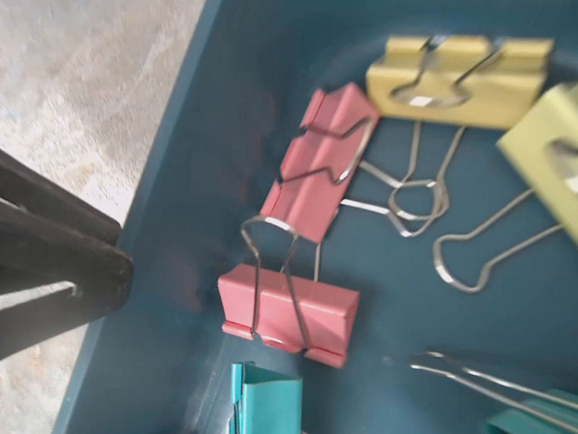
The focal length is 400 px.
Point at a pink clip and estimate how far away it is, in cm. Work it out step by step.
Position in the image: (322, 157)
Opposite edges: (290, 143), (354, 172)
Apparent size = sqrt((354 - 290)**2 + (172 - 143)**2) = 70 px
Real size ~ 2.6 cm
Depth = focal length * real size / apparent size = 400 * 2.6 / 70 = 14.9 cm
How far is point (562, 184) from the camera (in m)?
0.116
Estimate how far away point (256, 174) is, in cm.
16.1
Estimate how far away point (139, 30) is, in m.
0.209
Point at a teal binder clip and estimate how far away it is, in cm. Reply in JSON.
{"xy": [267, 431], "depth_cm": 12.2}
